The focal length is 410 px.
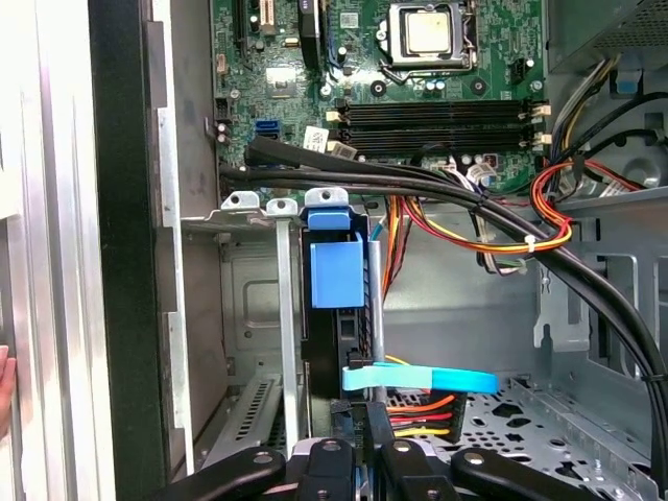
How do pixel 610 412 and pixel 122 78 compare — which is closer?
pixel 122 78

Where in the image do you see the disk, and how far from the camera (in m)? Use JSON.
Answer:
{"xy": [337, 343], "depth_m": 0.172}

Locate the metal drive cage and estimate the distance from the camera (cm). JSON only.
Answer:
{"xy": [245, 312], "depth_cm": 32.0}

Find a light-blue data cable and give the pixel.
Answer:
[418, 377]

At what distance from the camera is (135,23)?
0.145 metres

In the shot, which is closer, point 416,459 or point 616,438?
point 416,459

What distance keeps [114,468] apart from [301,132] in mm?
237

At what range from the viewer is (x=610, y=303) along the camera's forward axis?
21.0 centimetres

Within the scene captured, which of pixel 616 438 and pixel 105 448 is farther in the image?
pixel 105 448

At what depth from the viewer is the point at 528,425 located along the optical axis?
0.257m

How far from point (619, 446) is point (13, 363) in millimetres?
414

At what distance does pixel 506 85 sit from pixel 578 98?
0.171 ft

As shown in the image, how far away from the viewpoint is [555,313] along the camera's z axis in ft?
0.887

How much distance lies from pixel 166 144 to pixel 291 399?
0.112m

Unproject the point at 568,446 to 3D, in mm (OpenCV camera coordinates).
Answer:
(131, 107, 228)

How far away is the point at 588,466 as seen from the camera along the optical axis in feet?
0.683

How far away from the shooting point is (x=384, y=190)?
0.239 m

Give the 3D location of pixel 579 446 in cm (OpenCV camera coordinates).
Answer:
(13.6, 10.6, 22.6)

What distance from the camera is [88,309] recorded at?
0.321 metres

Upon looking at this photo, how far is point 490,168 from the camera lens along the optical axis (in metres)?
0.289
